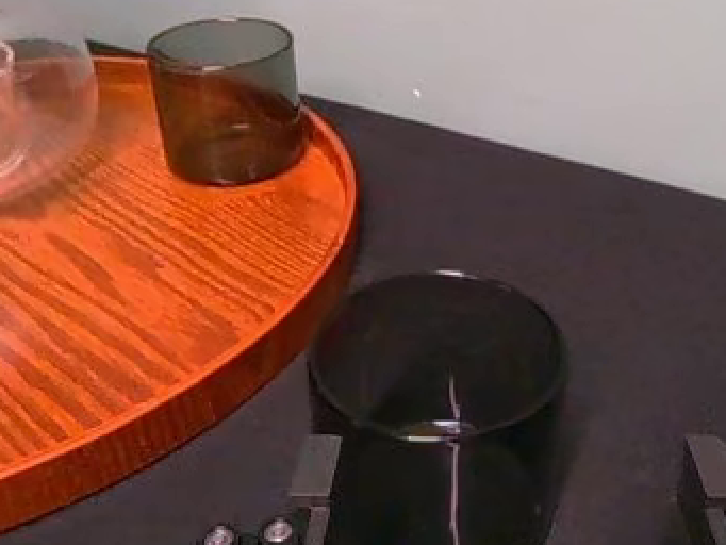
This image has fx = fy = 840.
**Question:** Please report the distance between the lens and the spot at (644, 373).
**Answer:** around 278 mm

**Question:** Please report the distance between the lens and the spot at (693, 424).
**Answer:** around 257 mm

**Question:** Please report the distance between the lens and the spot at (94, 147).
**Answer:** around 436 mm

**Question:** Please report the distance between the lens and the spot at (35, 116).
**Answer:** around 371 mm

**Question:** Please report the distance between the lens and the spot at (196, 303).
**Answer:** around 322 mm

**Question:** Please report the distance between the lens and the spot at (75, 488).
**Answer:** around 249 mm

